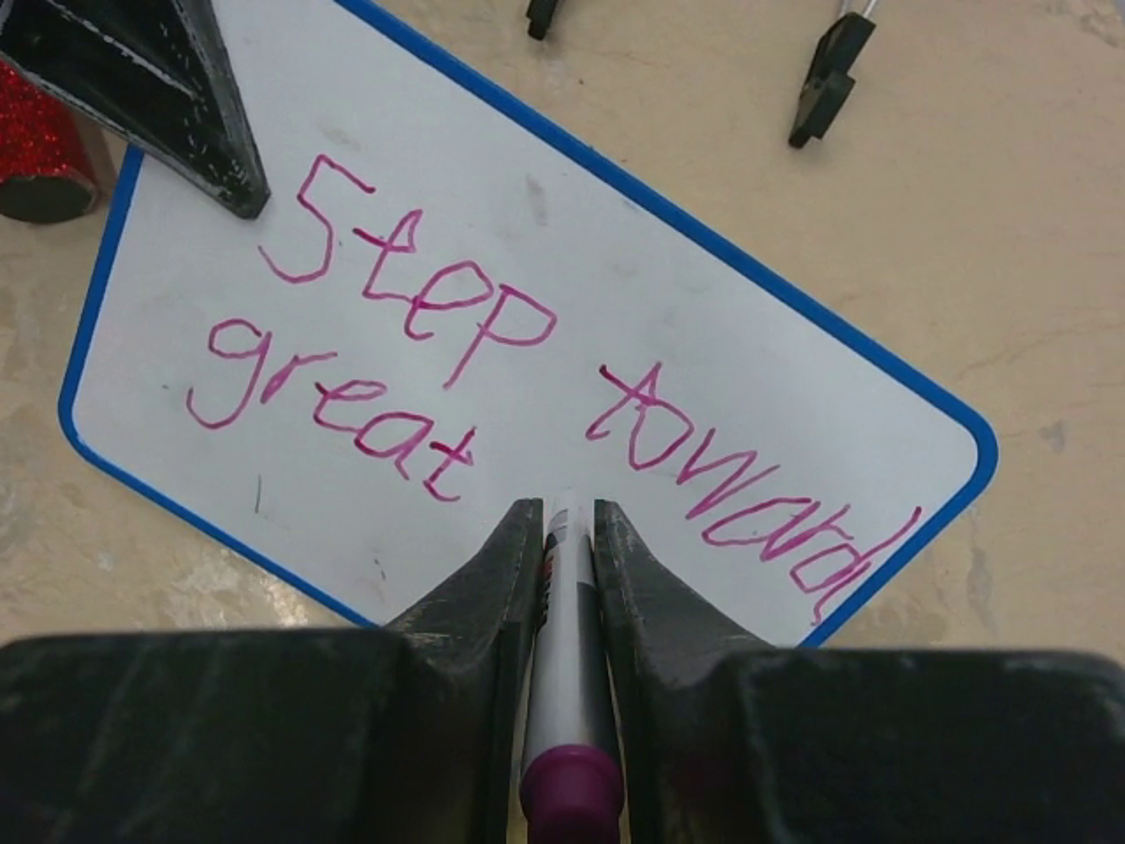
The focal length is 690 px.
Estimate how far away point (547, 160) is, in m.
0.210
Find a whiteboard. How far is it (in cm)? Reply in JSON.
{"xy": [463, 320], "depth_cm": 23.7}
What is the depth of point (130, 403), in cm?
26.9
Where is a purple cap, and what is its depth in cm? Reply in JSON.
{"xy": [572, 790], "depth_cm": 7.1}
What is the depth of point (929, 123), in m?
0.388
